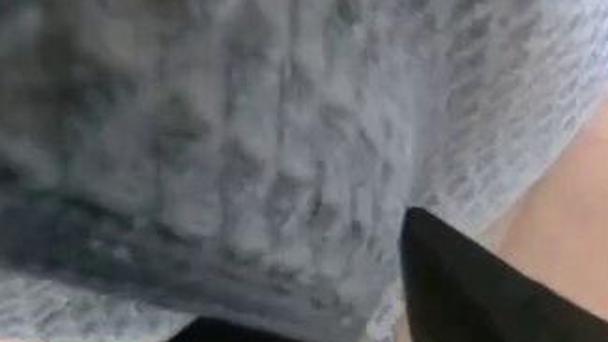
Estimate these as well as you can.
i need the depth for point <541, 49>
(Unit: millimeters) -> 123 mm
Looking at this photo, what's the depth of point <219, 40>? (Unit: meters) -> 0.07 m
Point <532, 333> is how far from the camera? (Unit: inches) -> 3 in
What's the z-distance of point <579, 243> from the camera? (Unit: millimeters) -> 161 mm
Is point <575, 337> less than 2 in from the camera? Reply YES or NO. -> NO
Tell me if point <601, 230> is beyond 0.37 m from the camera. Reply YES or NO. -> NO
